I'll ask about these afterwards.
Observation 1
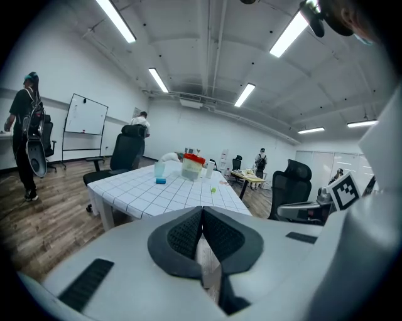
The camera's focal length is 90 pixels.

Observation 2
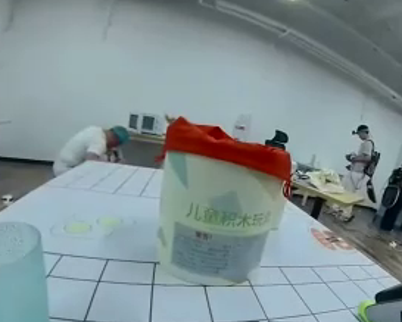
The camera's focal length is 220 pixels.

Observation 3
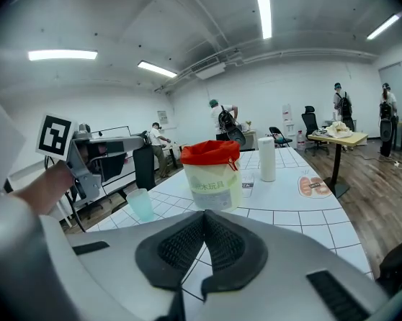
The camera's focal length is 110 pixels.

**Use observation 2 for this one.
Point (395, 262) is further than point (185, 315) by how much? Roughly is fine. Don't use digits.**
one hundred sixty-nine centimetres

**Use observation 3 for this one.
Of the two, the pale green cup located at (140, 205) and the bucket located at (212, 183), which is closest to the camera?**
the bucket

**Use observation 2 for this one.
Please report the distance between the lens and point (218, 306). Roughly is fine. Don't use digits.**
twenty-three centimetres

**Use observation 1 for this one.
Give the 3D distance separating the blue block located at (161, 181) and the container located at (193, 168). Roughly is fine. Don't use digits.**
twenty-seven centimetres

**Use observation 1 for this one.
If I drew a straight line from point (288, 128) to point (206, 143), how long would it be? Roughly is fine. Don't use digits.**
four hundred thirty-one centimetres

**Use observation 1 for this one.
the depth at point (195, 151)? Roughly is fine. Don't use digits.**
three hundred sixty centimetres

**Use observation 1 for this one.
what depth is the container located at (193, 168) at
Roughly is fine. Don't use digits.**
seventy-five centimetres

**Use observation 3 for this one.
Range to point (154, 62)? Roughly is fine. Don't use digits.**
two hundred forty-six centimetres

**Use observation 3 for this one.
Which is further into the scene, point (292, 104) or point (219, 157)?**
point (292, 104)

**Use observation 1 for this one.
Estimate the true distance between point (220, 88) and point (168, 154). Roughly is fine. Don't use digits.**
three hundred twenty-three centimetres

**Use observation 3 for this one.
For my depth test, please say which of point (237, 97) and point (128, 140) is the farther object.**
point (237, 97)

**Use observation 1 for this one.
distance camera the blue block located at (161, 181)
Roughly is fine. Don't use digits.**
fifty-six centimetres

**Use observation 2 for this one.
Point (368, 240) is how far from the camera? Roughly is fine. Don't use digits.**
two hundred fifty-four centimetres

